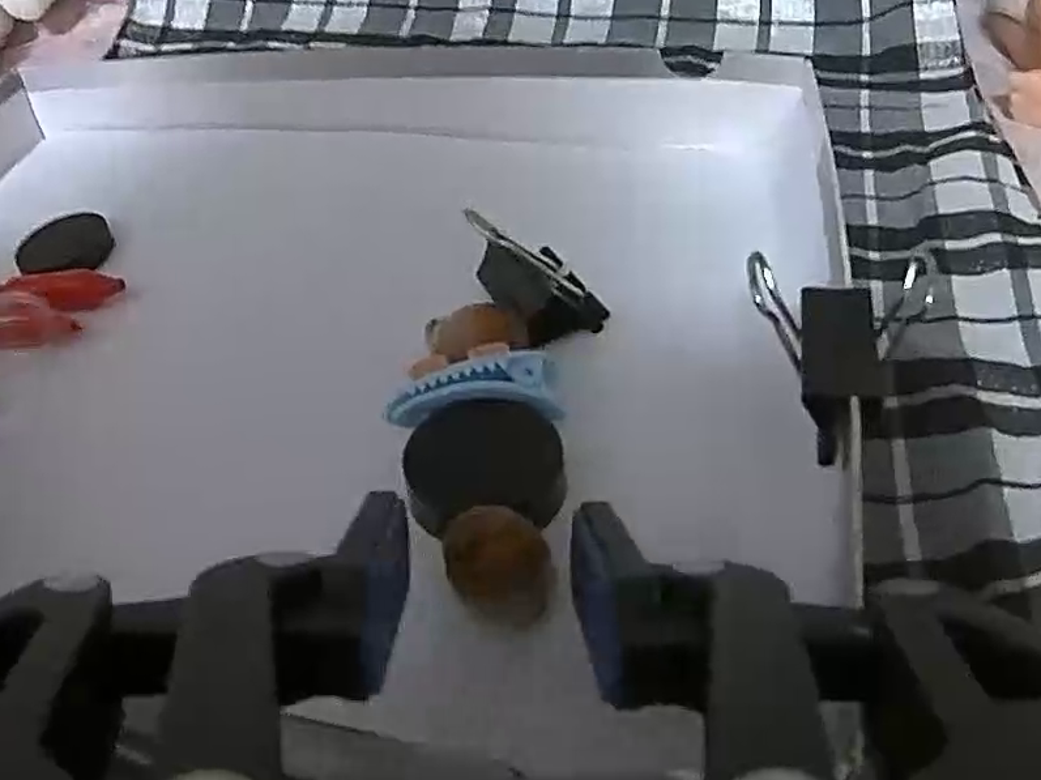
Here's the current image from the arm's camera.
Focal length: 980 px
Question: In terms of width, is the brown wooden bead larger than 0.008 m? Return a boolean.
Answer: true

Question: Where the blue toothed hair clip at pixel (470, 380) currently is, that's where the brown wooden bead at pixel (498, 562) should go; what's the move in the camera's left/right, up/down and forward/back directions?
Answer: left by 0.006 m, up by 0.030 m, forward by 0.035 m

Question: How must the blue toothed hair clip at pixel (470, 380) translate in the camera frame (left/right, up/down, forward/back) to arrive where the black binder clip at pixel (537, 276) is?
Answer: right by 0.015 m, up by 0.022 m, forward by 0.029 m

